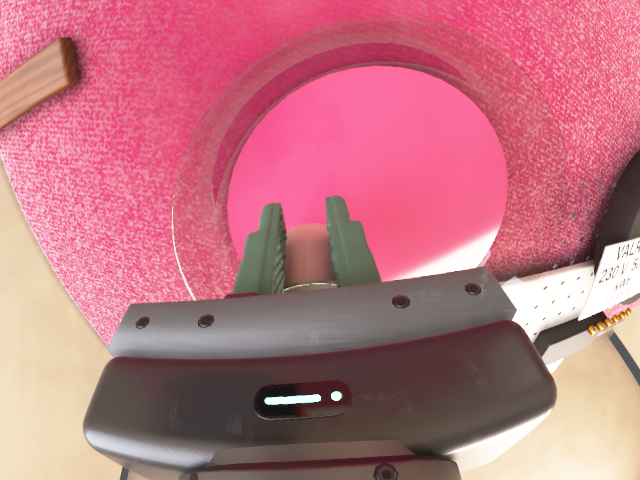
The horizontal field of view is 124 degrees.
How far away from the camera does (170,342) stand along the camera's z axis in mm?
65

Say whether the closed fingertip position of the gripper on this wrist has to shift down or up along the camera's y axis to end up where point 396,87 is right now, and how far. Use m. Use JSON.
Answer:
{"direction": "up", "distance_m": 0.097}

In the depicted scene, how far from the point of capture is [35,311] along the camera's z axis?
3.452ft

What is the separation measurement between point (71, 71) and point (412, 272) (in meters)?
0.387

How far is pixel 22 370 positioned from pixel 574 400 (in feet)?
12.139

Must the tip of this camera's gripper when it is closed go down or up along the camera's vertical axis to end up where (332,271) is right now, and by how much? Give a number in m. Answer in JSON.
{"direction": "down", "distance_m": 0.028}

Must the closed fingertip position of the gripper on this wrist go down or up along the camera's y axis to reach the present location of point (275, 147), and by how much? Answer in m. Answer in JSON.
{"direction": "up", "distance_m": 0.055}

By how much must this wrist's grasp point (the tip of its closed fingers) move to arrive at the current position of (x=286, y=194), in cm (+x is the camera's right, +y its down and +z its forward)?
(-1.8, -2.3, 7.0)

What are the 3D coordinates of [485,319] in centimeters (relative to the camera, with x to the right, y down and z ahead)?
(4.0, 1.9, 6.3)

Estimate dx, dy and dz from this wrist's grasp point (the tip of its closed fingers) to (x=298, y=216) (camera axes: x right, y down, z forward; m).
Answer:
(-0.010, -0.006, 0.082)

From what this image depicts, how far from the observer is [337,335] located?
65 mm

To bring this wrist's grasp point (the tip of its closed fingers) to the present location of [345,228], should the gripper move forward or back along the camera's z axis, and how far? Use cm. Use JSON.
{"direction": "back", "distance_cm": 3.7}

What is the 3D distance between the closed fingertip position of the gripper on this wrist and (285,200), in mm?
78

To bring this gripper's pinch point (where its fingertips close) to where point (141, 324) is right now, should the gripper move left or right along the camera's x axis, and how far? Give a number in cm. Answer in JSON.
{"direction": "left", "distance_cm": 4.2}

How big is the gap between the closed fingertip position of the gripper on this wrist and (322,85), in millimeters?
98

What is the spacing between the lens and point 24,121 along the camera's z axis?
0.191 m

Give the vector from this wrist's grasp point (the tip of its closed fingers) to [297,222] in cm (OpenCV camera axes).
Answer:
(-1.1, -0.1, 8.5)

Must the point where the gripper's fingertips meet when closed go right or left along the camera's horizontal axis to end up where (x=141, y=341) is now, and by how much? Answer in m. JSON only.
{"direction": "left", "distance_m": 0.039}

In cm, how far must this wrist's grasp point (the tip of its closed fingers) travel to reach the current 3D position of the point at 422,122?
12.3

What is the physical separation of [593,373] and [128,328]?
313.8cm
